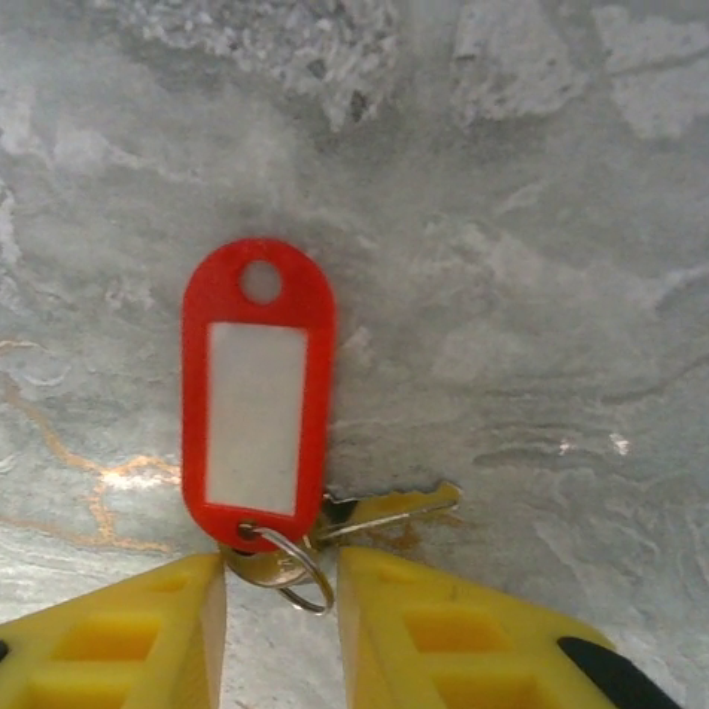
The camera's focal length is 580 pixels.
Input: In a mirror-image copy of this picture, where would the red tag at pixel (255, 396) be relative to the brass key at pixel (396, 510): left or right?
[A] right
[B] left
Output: [A]
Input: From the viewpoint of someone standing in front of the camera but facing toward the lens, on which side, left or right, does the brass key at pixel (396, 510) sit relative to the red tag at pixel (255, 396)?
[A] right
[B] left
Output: [B]
